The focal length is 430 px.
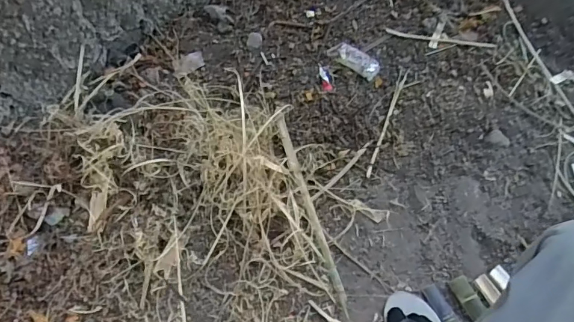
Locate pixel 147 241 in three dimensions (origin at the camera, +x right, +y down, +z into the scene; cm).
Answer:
(-26.4, 15.3, 82.3)

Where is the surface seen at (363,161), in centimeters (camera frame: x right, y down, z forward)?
(17.3, 0.1, 97.8)

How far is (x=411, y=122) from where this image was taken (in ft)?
3.368

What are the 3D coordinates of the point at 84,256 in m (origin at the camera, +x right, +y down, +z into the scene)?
(-0.378, 0.179, 0.810)

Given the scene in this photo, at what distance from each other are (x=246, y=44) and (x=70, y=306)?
68.7 centimetres

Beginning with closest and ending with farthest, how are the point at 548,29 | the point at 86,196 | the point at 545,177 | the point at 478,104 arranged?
the point at 86,196 < the point at 545,177 < the point at 478,104 < the point at 548,29

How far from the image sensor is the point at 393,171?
38.19 inches

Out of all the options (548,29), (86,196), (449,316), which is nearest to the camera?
(449,316)

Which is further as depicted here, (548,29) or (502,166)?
(548,29)

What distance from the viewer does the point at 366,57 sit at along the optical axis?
110.3 centimetres

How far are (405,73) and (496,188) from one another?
1.158 feet

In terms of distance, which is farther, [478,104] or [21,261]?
[478,104]

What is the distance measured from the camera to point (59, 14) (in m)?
0.869

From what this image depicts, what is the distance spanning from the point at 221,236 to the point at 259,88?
371 mm

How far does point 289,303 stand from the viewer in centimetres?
80.7

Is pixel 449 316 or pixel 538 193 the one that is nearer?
pixel 449 316

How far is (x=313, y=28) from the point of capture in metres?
1.132

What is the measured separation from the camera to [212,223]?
860 mm

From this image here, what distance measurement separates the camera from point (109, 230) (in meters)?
0.830

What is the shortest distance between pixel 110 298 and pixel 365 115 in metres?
0.667

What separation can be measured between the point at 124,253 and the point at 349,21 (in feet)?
2.611

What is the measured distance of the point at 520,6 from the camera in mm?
1251

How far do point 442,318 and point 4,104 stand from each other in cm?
94.4
